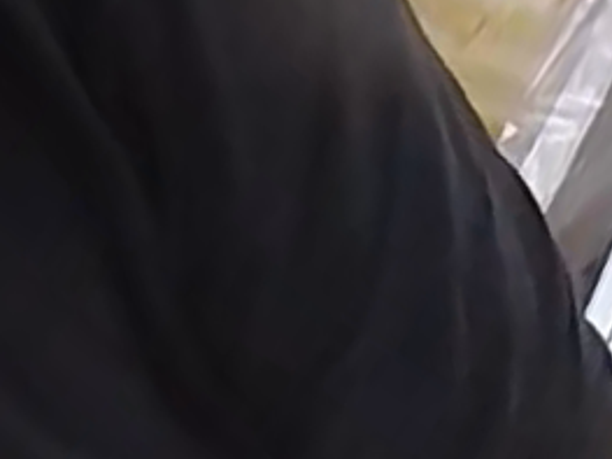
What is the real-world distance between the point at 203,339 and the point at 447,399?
0.064 m

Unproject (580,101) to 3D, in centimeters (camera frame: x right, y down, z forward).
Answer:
(10.6, -4.9, 53.7)

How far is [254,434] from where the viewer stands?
10.96 inches

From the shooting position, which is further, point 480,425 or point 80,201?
point 480,425

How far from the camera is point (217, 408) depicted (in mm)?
268

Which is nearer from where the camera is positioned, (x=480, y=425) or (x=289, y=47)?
(x=289, y=47)

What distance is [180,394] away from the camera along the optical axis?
0.259m

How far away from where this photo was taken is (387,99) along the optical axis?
268mm

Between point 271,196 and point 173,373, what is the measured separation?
0.119 ft

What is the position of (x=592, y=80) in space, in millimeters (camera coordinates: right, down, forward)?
(112, -58, 543)

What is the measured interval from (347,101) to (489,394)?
7.8 centimetres

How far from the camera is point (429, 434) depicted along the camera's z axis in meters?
0.300

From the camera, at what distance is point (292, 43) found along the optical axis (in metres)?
0.246

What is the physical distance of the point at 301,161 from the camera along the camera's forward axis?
0.832 ft

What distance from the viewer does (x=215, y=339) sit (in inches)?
10.20

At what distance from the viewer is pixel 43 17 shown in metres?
0.212

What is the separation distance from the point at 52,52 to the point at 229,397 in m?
0.084

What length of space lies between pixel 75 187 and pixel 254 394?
69 millimetres

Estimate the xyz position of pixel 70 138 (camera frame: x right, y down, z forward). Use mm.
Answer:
(-36, -14, 218)
